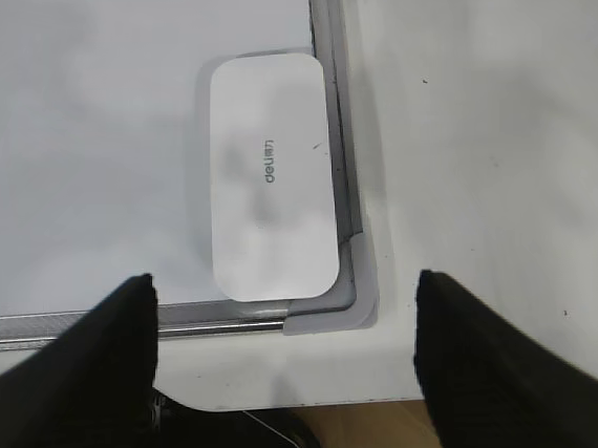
Camera-to-eraser at (273, 176) range? I need it in centimetres. Leave out the unit.
Answer: 25.0
I need the actual distance from point (44, 0) to the eraser at (273, 176), not the on-screen one. I need it in centimetres. Leave out the unit.
Answer: 20.7
How much distance separates the camera from point (377, 329)? I need it in centimetres. Leave out the unit.
Answer: 27.0
How far away does point (229, 377) sit from the point where this was shot? I need it in centimetres. Leave out the unit.
Answer: 26.9
